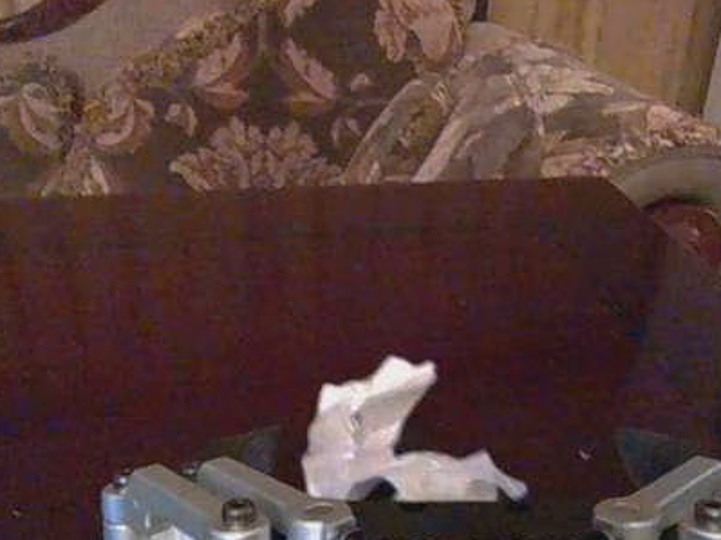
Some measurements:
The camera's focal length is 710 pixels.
Q1. Is it the point at [705, 161] or the point at [526, 69] that's farther from the camera?
A1. the point at [526, 69]

Q2. What depth would a depth sensor at the camera report for the point at [541, 230] in metres? Round it.
A2. 0.4 metres

Q3. Give the 3D distance separating the point at [618, 33] and the point at [499, 264]. Give it in metres. Round it.
A3. 2.1 metres

Q4. distance the point at [541, 230] and the point at [521, 42]
Give it in metres. Round it.
A4. 1.0 metres

